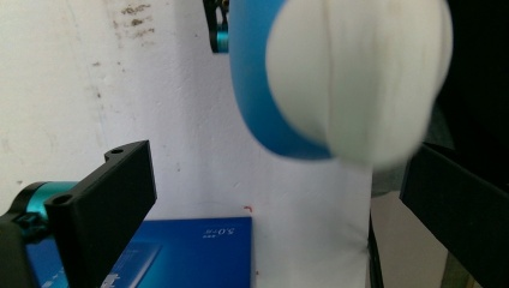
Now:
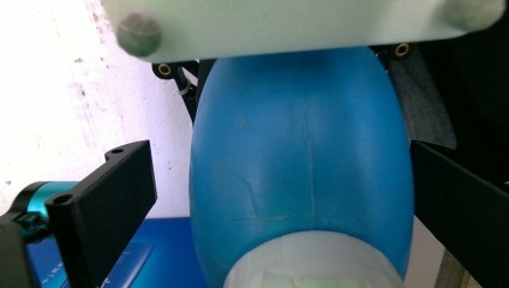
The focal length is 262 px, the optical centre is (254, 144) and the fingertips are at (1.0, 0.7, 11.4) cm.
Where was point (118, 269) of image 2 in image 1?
[127, 267]
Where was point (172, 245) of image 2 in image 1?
[180, 244]
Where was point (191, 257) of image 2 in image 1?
[199, 255]
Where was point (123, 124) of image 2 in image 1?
[135, 126]
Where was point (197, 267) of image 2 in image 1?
[205, 264]
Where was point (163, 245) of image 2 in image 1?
[171, 244]
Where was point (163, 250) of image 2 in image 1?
[171, 249]
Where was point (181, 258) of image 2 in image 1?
[190, 257]
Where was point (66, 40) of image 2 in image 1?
[86, 45]
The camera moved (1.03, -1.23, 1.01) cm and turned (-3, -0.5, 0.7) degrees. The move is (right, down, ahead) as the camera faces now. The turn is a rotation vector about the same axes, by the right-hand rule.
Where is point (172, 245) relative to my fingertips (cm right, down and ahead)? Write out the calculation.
Match in image 1: (180, 244)
Lens distortion: small
Corrected for the turn = (180, 244) rotated by (3, 0.5, -0.7) degrees = (185, 229)
Shift in y = 229 - 245 = -16 px
Pixels from centre = 229 - 144 = 85 px
Depth = (focal length × move down - pixels from centre × move ahead) / shift = (262 × (-1.23) - 85 × 1.01) / (-16) = (-322.26 - 85.85) / (-16) = -408.11 / (-16) = 25.5 cm
Right of the camera = (x - centre x) × depth / focal length = (172 - 254) × 25.5 / 262 = -8.0 cm
Down from the camera = (y - centre y) × depth / focal length = (245 - 144) × 25.5 / 262 = 9.8 cm
Offset = (right, down, depth) - fingertips = (-8.0, 9.8, 25.5) - (1.0, 0.7, 11.4) = (-9.0, 9.1, 14.1) cm
Would the fingertips close on that exact spot? no
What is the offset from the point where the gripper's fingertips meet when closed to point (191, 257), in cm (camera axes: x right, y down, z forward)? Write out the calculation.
Match in image 1: (199, 255)
Lens distortion: small
Corrected for the turn = (199, 255) rotated by (3, 0.5, -0.7) degrees = (204, 240)
Shift in y = 240 - 257 = -17 px
Pixels from centre = 240 - 144 = 96 px
Depth = (focal length × move down - pixels from centre × move ahead) / shift = (262 × (-1.23) - 96 × 1.01) / (-17) = (-322.26 - 96.96) / (-17) = -419.22 / (-17) = 24.7 cm
Right of the camera = (x - centre x) × depth / focal length = (191 - 254) × 24.7 / 262 = -5.9 cm
Down from the camera = (y - centre y) × depth / focal length = (257 - 144) × 24.7 / 262 = 10.7 cm
Offset = (right, down, depth) - fingertips = (-5.9, 10.7, 24.7) - (1.0, 0.7, 11.4) = (-6.9, 10.0, 13.3) cm
Would the fingertips close on that exact spot? no
